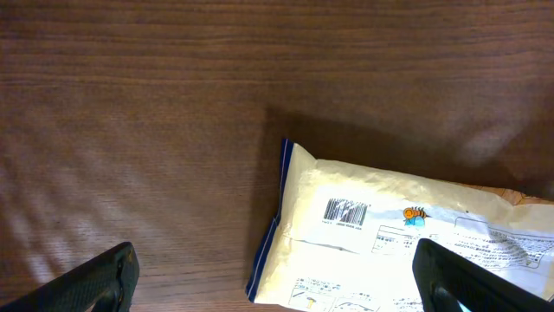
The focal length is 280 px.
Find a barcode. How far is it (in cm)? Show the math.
Location: (344, 211)
Edges: (326, 207), (364, 214)
Apparent span = √((364 − 326)² + (214 − 207)²) = 39 px
Real span ≈ 2.5 cm
Depth = focal length × real span / apparent span = 280 × 2.5 / 39 = 17.9 cm
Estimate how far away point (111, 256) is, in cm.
8.1
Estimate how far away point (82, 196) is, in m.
0.200
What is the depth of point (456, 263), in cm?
7.5
